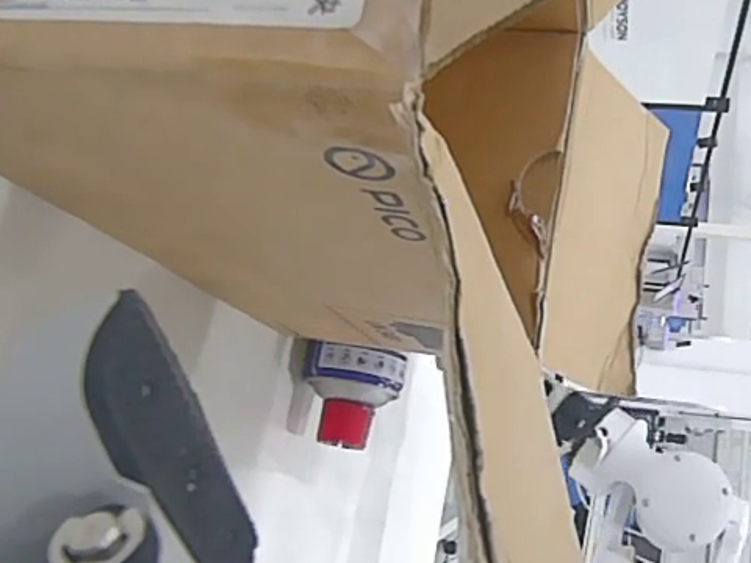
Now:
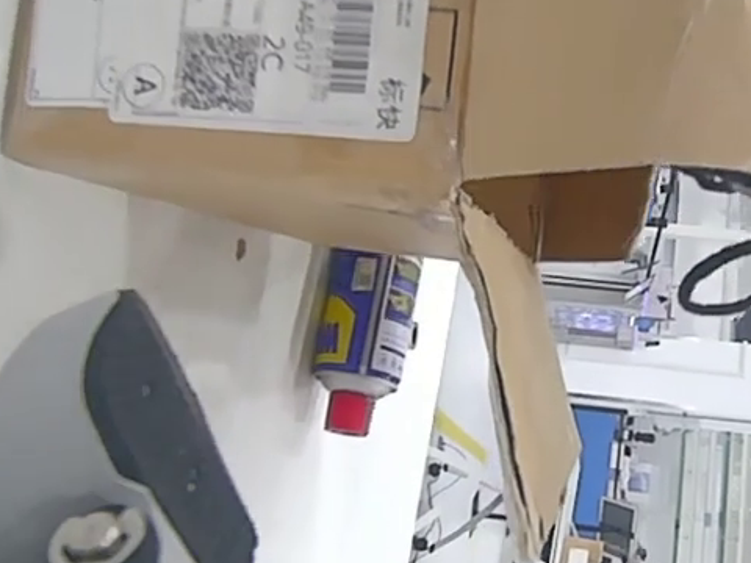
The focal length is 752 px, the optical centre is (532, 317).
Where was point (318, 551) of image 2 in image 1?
out of view
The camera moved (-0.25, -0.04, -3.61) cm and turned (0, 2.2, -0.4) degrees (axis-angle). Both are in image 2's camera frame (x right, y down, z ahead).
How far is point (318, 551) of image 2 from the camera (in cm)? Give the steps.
In image 1: out of view, so can't triangulate
Depth: about 60.8 cm
